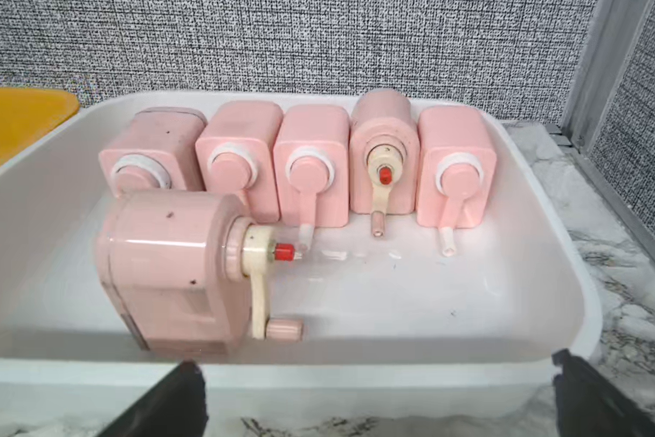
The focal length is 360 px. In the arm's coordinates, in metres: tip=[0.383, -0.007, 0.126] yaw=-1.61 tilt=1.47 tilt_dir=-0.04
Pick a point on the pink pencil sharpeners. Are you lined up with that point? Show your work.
Pink pencil sharpeners: pixel (311, 161)
Going straight down, the gripper lands: below the picture
Gap right in the picture ≈ -0.048 m
Gap up in the picture ≈ 0.168 m
Picture right, in the arm's axes = (cos(yaw), sin(yaw)) = (cos(-1.61), sin(-1.61)) = (-0.039, -0.999)
Picture up, in the arm's axes = (-sin(yaw), cos(yaw)) = (0.999, -0.039)
Move = gap right · picture right + gap up · picture up = -0.048 · (-0.039, -0.999) + 0.168 · (0.999, -0.039) = (0.170, 0.041) m
Target = tip + move = (0.383, -0.007) + (0.170, 0.041) = (0.553, 0.034) m
Length of the move = √(0.170² + 0.041²) = 0.175 m
Lined up (within 0.02 m)? 0.175 ≥ 0.02, so no
